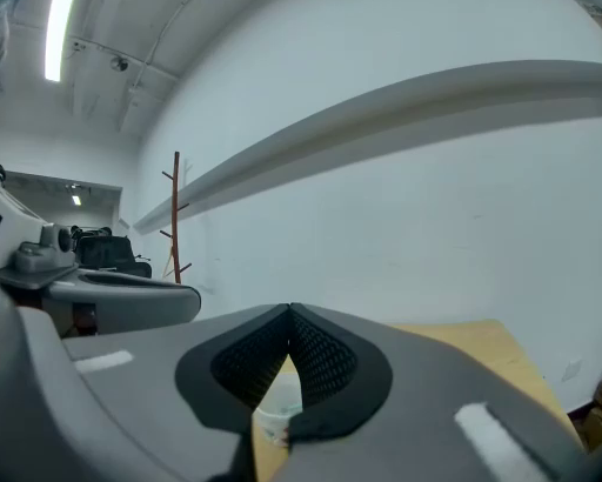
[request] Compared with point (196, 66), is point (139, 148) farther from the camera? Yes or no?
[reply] Yes.
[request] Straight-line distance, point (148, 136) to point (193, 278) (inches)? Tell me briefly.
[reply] I get 92.5 inches.
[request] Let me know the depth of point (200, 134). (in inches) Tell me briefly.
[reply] 35.0 inches or so.
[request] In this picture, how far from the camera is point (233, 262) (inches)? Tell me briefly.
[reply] Roughly 37.3 inches.
